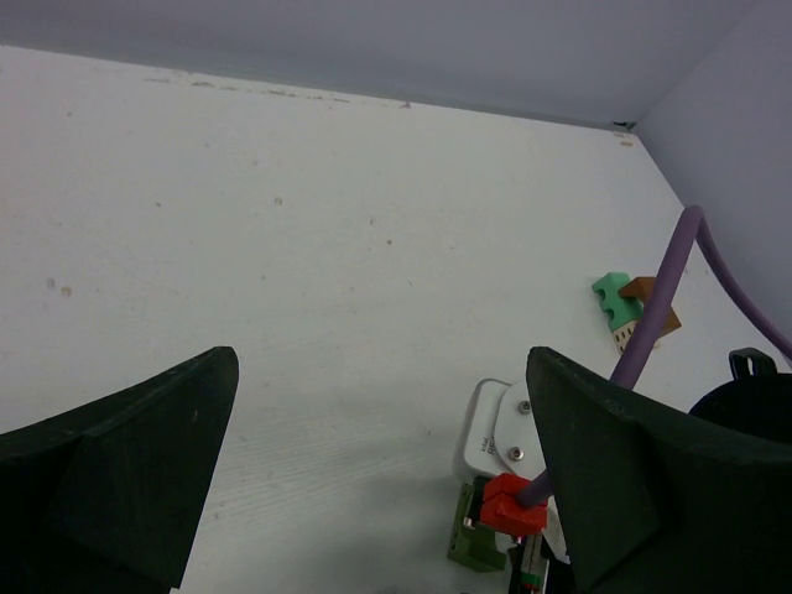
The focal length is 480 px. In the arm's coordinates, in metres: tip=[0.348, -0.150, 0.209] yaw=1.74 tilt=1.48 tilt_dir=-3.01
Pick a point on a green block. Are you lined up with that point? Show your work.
Green block: at (623, 309)
Where the gripper would land, going straight down: (267, 520)
Gap right in the picture ≈ 0.339 m
Gap up in the picture ≈ 0.229 m
Picture right, in the arm's axes = (cos(yaw), sin(yaw)) = (cos(1.74), sin(1.74)) = (-0.168, 0.986)
Picture up, in the arm's axes = (-sin(yaw), cos(yaw)) = (-0.986, -0.168)
Move = gap right × picture right + gap up × picture up = 0.339 × (-0.168, 0.986) + 0.229 × (-0.986, -0.168) = (-0.283, 0.296) m
New position = tip + move = (0.348, -0.150) + (-0.283, 0.296) = (0.065, 0.146) m
Length of the move = √((-0.283)² + 0.296²) = 0.410 m
Lined up (within 0.02 m)? 0.410 ≥ 0.02, so no
